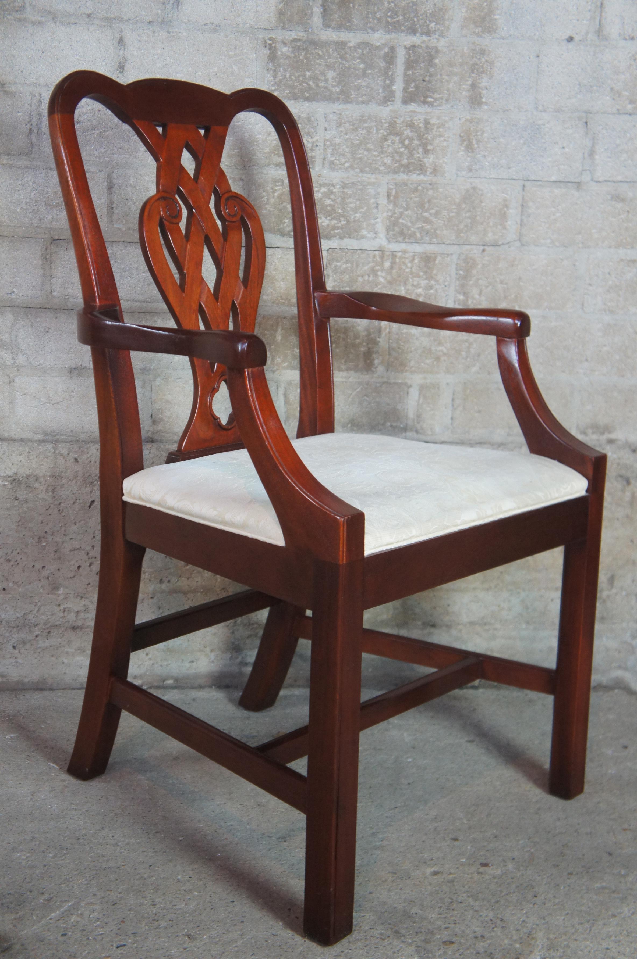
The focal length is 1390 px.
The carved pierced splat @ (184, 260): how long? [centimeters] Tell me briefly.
I'd guess 44 cm.
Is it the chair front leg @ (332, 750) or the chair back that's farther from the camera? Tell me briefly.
It would be the chair back.
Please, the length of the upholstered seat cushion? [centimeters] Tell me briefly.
It's 57 cm long.
